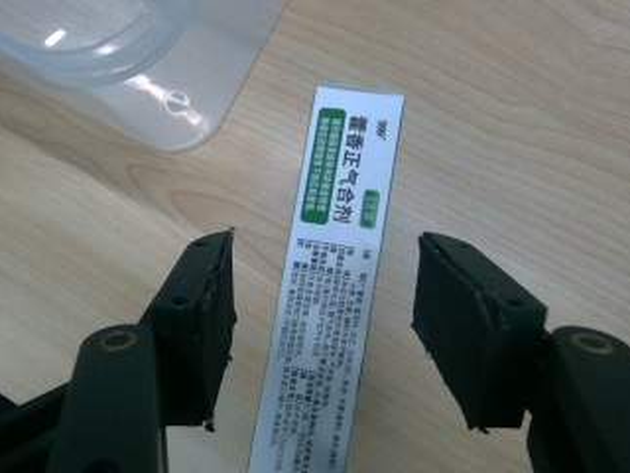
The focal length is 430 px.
Looking through the camera, the spot at pixel (x=327, y=28) is about 23.3 cm away.
The picture puts the spot at pixel (x=449, y=182) at a depth of 22.5 cm.
The range from the camera to the spot at pixel (x=50, y=310) is 21.5 cm.
Out of the spot at pixel (x=182, y=336) and the spot at pixel (x=247, y=48), the one further from the camera is the spot at pixel (x=247, y=48).
Looking through the camera, the spot at pixel (x=174, y=203) is about 22.2 cm away.
The estimated depth of the spot at pixel (x=69, y=170) from the camera is 22.4 cm.
